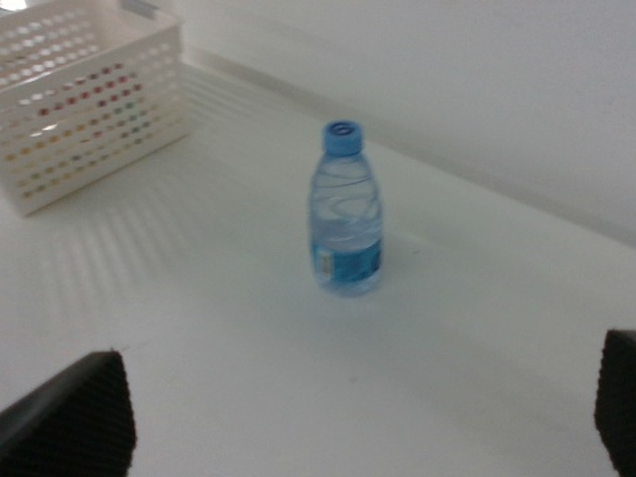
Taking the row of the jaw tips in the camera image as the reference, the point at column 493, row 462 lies below it.
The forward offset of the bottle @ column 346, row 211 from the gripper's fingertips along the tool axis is 38.4 centimeters.
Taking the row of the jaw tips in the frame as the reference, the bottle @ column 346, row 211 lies above it.
